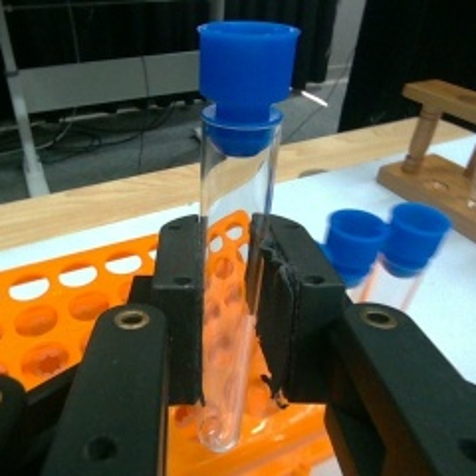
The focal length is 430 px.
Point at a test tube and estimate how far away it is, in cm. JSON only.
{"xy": [248, 48], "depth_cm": 5.5}
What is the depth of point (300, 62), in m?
2.48
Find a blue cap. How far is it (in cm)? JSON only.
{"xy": [421, 223], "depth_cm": 12.4}
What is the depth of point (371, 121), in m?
1.38
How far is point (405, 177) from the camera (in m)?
0.35
